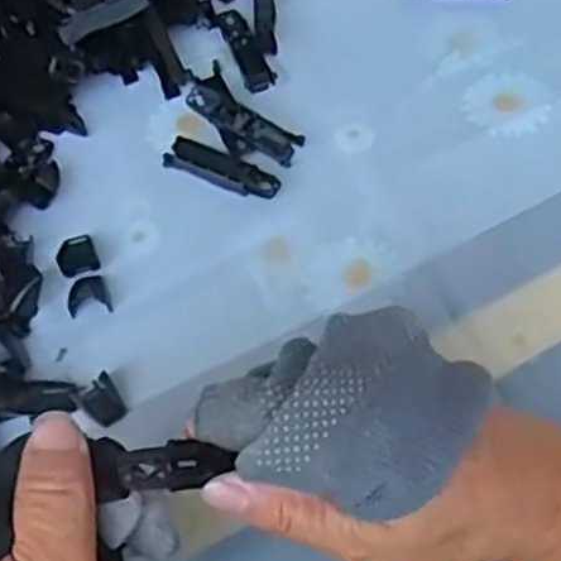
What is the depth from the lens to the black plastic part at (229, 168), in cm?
45.6
